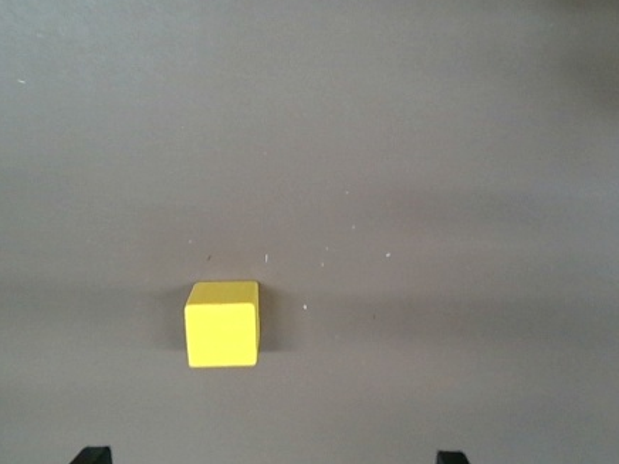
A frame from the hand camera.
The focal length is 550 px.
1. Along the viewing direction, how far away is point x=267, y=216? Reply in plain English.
Close to 16 in.
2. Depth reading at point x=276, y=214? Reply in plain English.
I'd say 16 in.
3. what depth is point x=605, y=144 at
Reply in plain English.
Its depth is about 16 in.
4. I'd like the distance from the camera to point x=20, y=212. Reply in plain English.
16 in, roughly.
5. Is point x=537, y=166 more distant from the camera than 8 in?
yes
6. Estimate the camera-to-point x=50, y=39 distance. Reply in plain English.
Roughly 15 in.
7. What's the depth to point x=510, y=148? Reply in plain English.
Estimated at 16 in.
